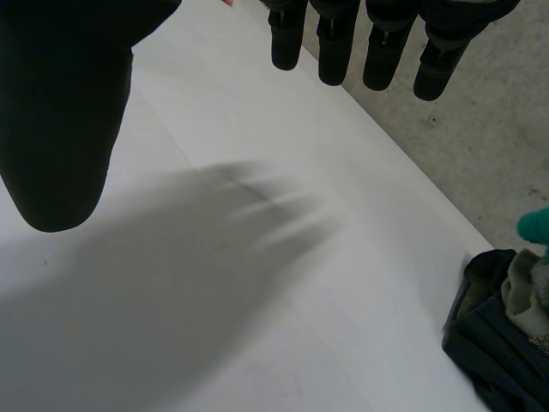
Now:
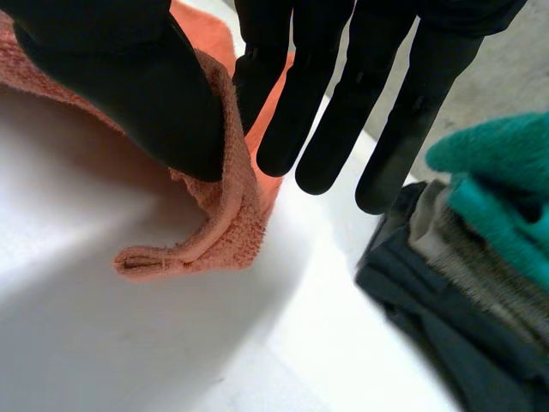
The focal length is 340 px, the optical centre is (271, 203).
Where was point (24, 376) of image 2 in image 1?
[174, 389]
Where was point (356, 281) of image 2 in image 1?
[443, 347]
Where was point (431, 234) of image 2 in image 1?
[534, 311]
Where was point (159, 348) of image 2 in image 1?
[276, 384]
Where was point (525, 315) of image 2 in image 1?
out of view
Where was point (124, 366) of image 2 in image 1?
[249, 397]
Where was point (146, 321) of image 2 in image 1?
[264, 355]
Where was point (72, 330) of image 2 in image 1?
[207, 353]
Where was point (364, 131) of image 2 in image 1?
[438, 188]
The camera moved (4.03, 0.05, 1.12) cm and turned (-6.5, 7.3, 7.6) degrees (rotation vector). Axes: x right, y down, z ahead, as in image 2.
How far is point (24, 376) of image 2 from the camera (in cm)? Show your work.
Match in image 1: (174, 389)
Lens distortion: small
Corrected for the turn = (174, 389) rotated by (6.5, -7.3, -7.6) degrees = (155, 361)
Shift in x = 155 − 24 = 131 px
Pixels from centre = 155 − 271 = -116 px
Depth = (focal length × move right − pixels from centre × move ahead) ÷ shift = (340 × 4.03 − (-116) × 1.12) ÷ 131 = (1370.2 − (-129.92)) ÷ 131 = 1500.12 ÷ 131 = 11.5 cm
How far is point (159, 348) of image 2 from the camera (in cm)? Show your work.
Match in image 1: (276, 384)
Lens distortion: small
Corrected for the turn = (276, 384) rotated by (6.5, -7.3, -7.6) degrees = (254, 338)
Shift in x = 254 − 159 = 95 px
Pixels from centre = 254 − 271 = -17 px
Depth = (focal length × move right − pixels from centre × move ahead) ÷ shift = (340 × 4.03 − (-17) × 1.12) ÷ 95 = (1370.2 − (-19.04)) ÷ 95 = 1389.24 ÷ 95 = 14.6 cm
